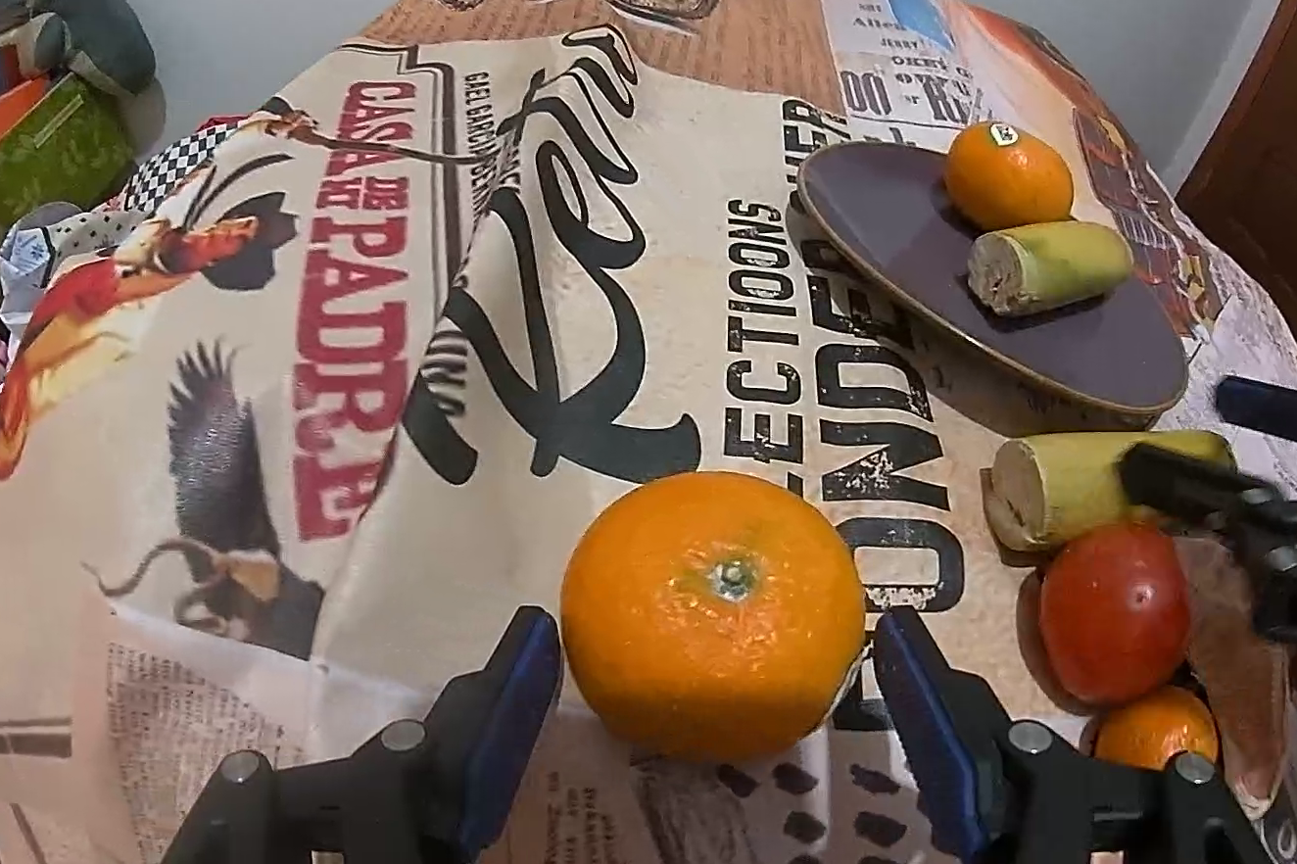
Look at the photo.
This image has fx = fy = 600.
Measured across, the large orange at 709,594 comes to 6 centimeters.
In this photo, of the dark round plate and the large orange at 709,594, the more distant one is the dark round plate.
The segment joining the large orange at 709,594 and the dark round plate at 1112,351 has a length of 22 centimeters.
